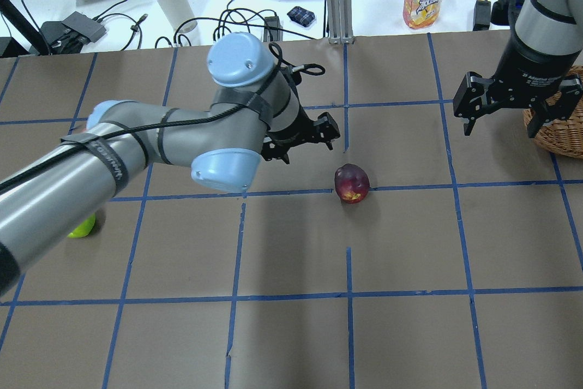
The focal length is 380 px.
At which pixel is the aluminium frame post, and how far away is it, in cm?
(340, 29), 102.5 cm
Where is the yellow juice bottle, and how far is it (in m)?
(417, 14), 1.139 m
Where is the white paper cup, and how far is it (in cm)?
(178, 12), 116.9 cm
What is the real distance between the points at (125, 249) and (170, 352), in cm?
26.1
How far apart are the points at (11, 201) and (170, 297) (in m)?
0.518
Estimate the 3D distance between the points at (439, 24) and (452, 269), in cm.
78.1
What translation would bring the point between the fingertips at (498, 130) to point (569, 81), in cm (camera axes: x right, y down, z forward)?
4.8, -4.4, -9.4
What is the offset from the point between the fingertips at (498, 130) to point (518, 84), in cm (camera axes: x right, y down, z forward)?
-2.9, -3.1, -12.6
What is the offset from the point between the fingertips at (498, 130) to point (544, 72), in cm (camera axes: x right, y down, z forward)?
-1.3, -3.6, -15.2
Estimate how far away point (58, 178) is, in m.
0.367
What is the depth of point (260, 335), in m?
0.763
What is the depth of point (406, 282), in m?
0.789
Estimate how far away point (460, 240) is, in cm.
82.2
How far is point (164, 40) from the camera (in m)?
1.189
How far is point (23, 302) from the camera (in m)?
0.814
